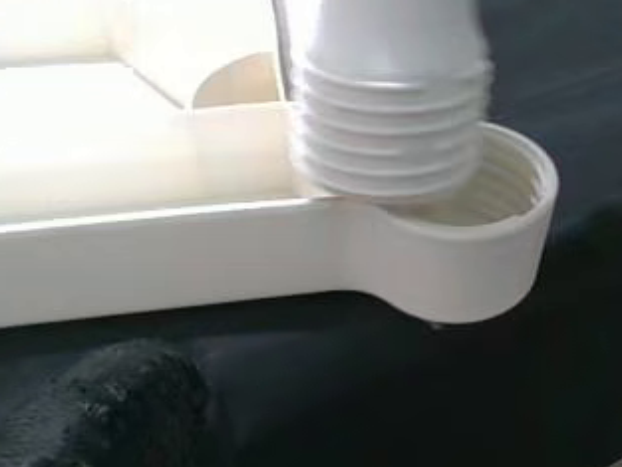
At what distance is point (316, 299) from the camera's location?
8.87 inches

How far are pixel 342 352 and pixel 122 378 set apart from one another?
138 mm

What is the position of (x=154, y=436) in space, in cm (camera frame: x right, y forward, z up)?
(-1.6, 8.3, -2.1)

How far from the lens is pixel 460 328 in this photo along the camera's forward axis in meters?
0.23

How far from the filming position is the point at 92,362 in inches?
3.44

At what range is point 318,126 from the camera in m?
0.19

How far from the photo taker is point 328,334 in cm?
21.8

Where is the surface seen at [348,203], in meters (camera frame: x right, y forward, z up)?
(0.010, 0.202, 0.007)

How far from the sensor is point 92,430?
2.90 inches

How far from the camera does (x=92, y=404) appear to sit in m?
0.08

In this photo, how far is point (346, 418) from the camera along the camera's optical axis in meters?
0.22

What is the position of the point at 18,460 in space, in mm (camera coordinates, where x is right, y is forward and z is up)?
(-24, 69, -19)

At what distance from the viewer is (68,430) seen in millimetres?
73
